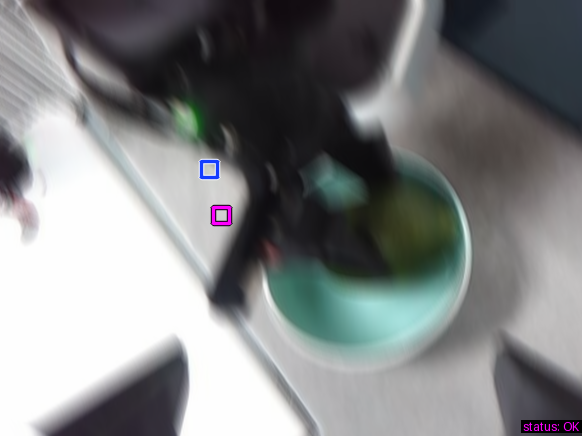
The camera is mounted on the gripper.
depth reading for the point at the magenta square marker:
43.4cm
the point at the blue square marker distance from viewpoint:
45.5cm
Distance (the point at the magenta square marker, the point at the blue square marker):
4.3cm
